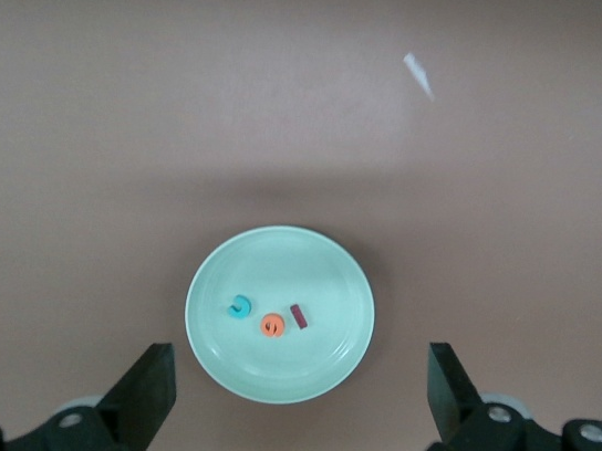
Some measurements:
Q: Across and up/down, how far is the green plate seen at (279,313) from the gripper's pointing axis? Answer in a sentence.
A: The in-plane displacement from the gripper axis to the green plate seen at (279,313) amounts to 45 mm left and 98 mm down.
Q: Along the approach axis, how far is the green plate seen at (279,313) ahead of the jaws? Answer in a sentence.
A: The green plate seen at (279,313) is 296 mm ahead.
